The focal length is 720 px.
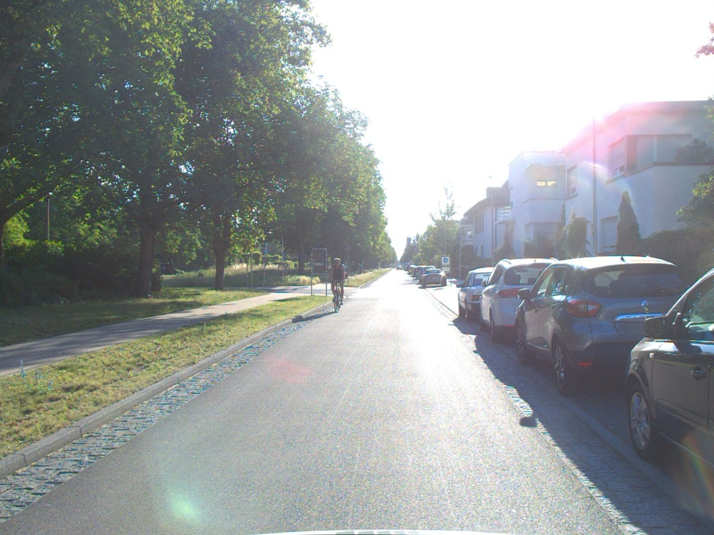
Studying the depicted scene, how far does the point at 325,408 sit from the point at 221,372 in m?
3.35

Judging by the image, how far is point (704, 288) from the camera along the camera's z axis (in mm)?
5006

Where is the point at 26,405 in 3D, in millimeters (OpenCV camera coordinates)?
(-3544, 1409, 7715)

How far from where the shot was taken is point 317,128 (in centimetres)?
3211

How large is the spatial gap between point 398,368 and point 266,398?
8.86ft

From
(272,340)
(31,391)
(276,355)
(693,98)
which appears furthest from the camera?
(693,98)

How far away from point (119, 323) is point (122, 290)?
370 inches

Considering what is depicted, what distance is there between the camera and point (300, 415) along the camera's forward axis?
288 inches

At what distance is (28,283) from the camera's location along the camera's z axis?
20.2 metres

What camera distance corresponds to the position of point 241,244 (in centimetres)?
3518

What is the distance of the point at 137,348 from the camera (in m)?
12.3

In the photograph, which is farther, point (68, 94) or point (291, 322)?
point (291, 322)

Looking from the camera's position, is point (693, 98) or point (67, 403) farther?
point (693, 98)

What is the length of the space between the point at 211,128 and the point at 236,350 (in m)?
11.9

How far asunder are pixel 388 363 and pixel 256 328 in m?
5.60

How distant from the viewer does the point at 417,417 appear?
713 centimetres

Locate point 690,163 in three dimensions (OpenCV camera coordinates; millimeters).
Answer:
(12329, -3652, 26630)

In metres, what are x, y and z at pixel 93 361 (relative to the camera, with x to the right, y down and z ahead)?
(-3.82, 1.31, 10.45)

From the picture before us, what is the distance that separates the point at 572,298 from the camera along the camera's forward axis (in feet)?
27.5

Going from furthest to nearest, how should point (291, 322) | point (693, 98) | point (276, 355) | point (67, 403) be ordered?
point (693, 98)
point (291, 322)
point (276, 355)
point (67, 403)

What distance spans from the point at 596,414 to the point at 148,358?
689 centimetres

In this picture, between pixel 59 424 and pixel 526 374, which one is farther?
pixel 526 374

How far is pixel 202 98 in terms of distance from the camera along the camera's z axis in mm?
22780
